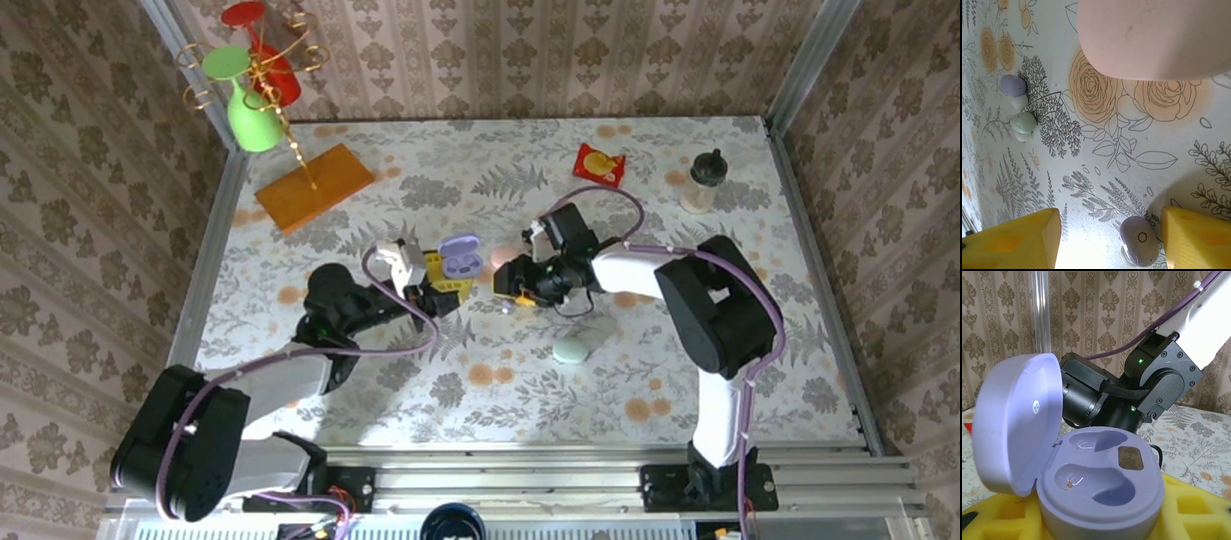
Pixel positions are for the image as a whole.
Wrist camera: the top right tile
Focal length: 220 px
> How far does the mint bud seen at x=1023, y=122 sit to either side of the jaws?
left: 60mm
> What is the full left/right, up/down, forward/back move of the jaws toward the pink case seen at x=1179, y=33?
right: 16mm; up: 71mm; back: 13mm
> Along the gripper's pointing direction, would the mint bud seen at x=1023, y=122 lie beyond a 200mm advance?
no
